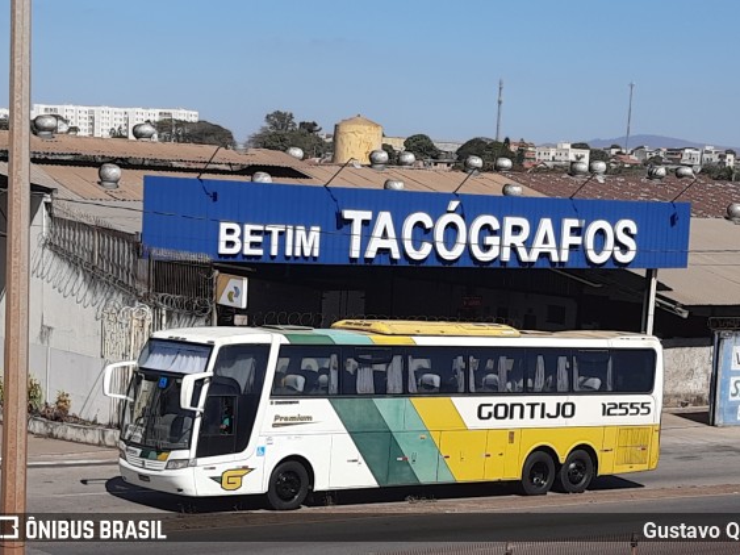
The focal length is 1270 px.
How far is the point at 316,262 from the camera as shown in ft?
104

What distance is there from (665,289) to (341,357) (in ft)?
72.3

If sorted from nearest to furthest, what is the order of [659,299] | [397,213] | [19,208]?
[19,208] → [397,213] → [659,299]

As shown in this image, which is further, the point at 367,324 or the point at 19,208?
the point at 367,324

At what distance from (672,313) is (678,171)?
26438mm

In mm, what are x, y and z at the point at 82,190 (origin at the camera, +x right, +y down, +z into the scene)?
(-8596, -2611, 37968)

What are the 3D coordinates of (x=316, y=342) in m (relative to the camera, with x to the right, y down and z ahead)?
(-0.88, 1.06, 20.62)

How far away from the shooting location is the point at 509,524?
1986cm

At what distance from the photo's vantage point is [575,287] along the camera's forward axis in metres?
43.2

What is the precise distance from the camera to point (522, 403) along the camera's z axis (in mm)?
22839

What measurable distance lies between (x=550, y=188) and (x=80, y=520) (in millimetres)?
41940

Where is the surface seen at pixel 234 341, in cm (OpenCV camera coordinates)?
(-211, 99, 1975)

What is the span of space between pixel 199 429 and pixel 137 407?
1.29 meters

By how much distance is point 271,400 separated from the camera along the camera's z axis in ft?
65.7

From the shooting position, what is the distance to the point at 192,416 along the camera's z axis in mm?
19305

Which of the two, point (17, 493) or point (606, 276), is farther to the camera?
point (606, 276)

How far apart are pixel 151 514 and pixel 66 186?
20.3m

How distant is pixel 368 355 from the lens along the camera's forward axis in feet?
69.4

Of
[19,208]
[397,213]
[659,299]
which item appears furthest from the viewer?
[659,299]

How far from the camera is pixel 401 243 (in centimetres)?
3296

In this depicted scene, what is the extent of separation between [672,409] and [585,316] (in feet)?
16.0

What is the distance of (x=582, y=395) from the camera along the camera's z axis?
23.6 m

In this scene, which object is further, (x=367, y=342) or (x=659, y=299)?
(x=659, y=299)
